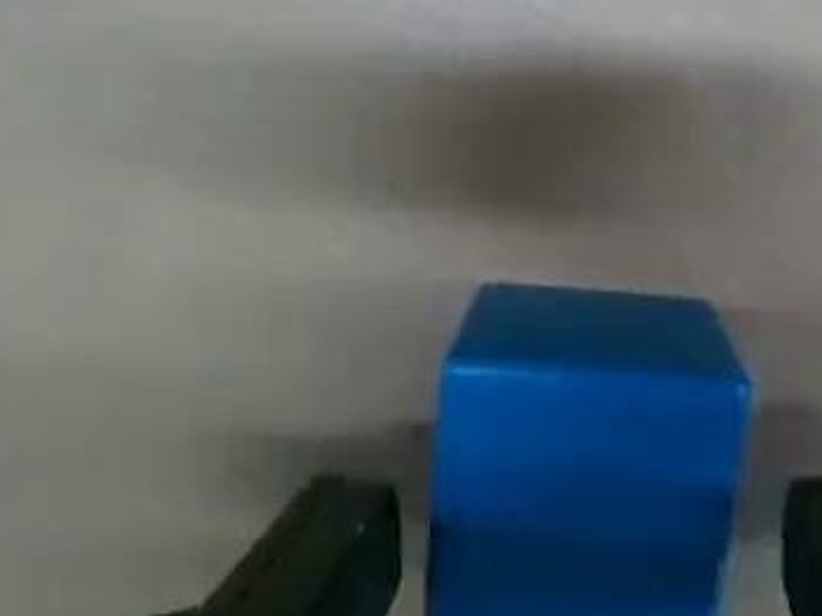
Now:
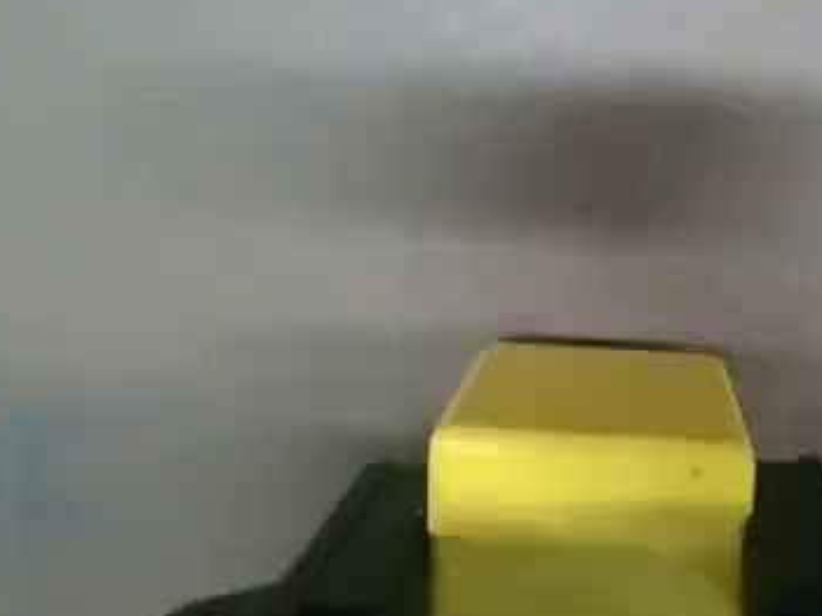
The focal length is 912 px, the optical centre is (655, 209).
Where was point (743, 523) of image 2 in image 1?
moved
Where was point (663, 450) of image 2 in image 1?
moved
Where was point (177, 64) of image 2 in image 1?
out of view
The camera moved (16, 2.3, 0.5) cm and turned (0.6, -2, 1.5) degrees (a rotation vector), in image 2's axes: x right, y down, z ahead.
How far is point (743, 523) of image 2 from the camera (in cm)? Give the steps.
Same point in image 1: it moved, so can't triangulate
Depth: about 12.6 cm
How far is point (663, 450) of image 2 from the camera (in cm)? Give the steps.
Same point in image 1: it moved, so can't triangulate
Depth: about 12.5 cm
